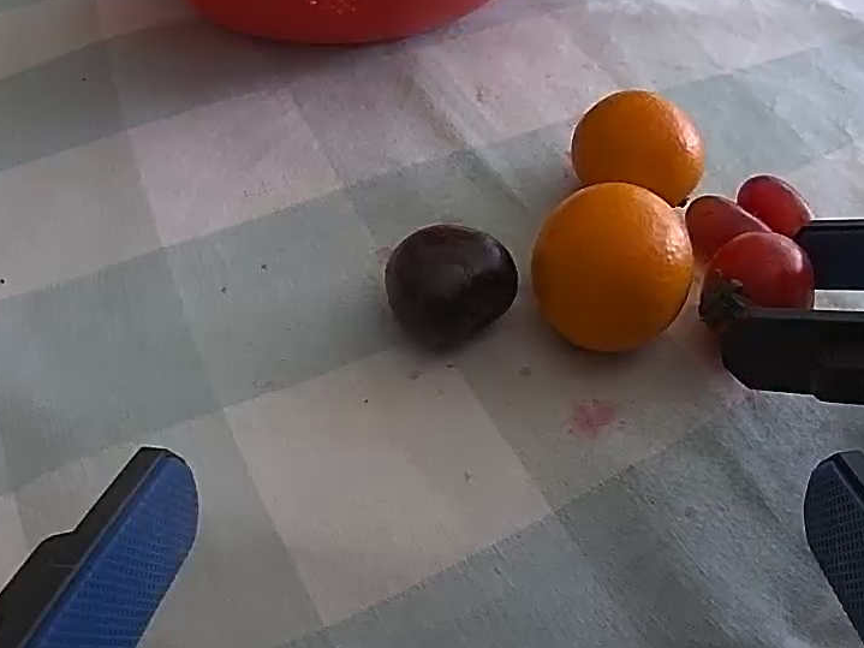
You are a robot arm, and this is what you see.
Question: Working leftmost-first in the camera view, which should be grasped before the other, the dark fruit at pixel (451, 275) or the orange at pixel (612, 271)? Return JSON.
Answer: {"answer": "the dark fruit"}

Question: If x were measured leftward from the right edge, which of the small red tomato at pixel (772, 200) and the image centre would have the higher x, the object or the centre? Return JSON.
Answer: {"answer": "the centre"}

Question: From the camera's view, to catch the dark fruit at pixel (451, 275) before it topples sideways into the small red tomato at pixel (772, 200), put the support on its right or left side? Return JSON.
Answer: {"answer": "right"}

